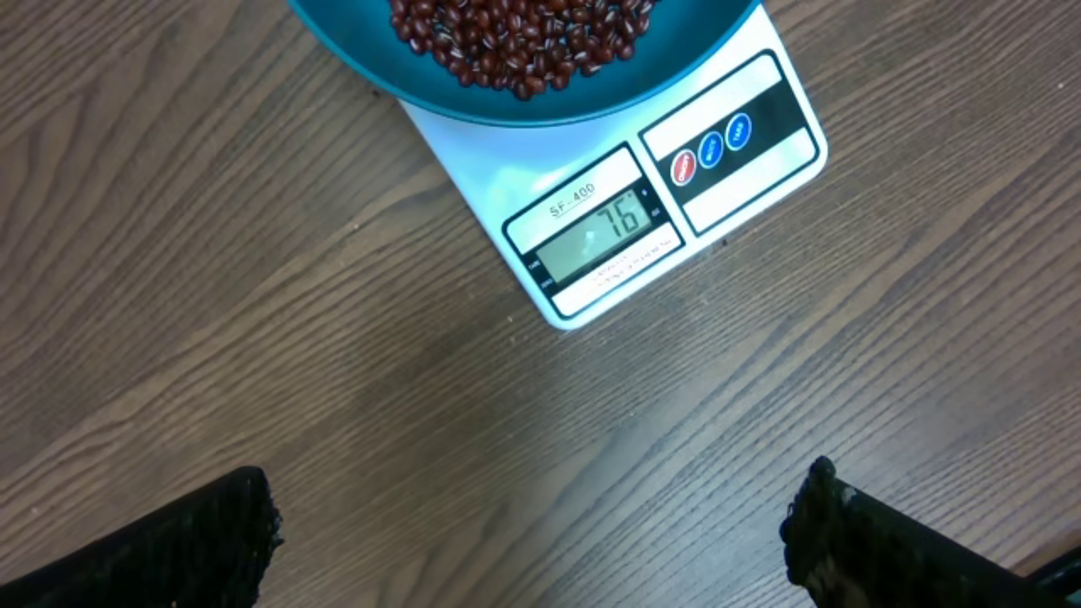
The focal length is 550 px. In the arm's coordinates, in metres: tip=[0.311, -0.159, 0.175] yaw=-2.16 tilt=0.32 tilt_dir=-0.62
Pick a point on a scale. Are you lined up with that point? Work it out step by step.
Scale: at (605, 195)
Going straight down, the gripper lands at: (537, 321)
Error right in the picture ≈ 0.030 m
Error up in the picture ≈ 0.062 m
Picture right, in the arm's axes = (cos(yaw), sin(yaw)) = (cos(-2.16), sin(-2.16)) = (-0.556, -0.831)
Picture up, in the arm's axes = (-sin(yaw), cos(yaw)) = (0.831, -0.556)
Move = error right × picture right + error up × picture up = 0.030 × (-0.556, -0.831) + 0.062 × (0.831, -0.556) = (0.035, -0.059) m
New position = tip + move = (0.311, -0.159) + (0.035, -0.059) = (0.346, -0.218) m
Length of the move = √(0.035² + (-0.059)²) = 0.069 m
Lined up (within 0.02 m)? 0.069 ≥ 0.02, so no
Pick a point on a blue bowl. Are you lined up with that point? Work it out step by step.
Blue bowl: at (696, 24)
Going straight down, the gripper lands at: (537, 321)
Error right in the picture ≈ 0.054 m
Error up in the picture ≈ 0.118 m
Picture right, in the arm's axes = (cos(yaw), sin(yaw)) = (cos(-2.16), sin(-2.16)) = (-0.556, -0.831)
Picture up, in the arm's axes = (-sin(yaw), cos(yaw)) = (0.831, -0.556)
Move = error right × picture right + error up × picture up = 0.054 × (-0.556, -0.831) + 0.118 × (0.831, -0.556) = (0.068, -0.110) m
New position = tip + move = (0.311, -0.159) + (0.068, -0.110) = (0.379, -0.269) m
Length of the move = √(0.068² + (-0.110)²) = 0.129 m
Lined up (within 0.02 m)? 0.129 ≥ 0.02, so no
